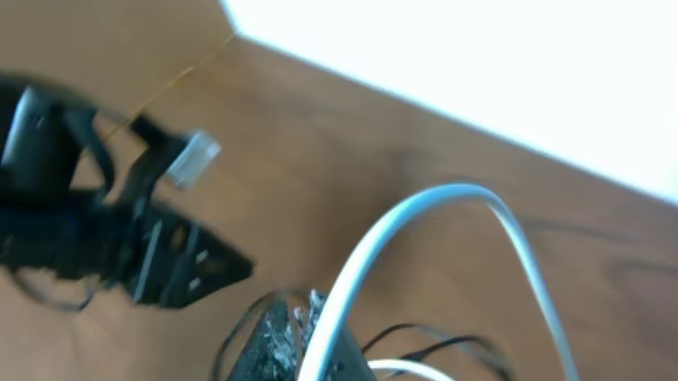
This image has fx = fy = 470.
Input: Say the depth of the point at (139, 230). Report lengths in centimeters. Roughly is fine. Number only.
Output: 33
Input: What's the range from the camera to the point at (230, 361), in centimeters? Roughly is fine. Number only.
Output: 55
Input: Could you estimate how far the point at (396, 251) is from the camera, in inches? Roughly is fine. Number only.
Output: 23
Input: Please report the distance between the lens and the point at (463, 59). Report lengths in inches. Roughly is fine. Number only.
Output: 23
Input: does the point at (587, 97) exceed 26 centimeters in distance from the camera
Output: yes
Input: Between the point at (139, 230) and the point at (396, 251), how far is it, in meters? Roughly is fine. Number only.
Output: 0.34
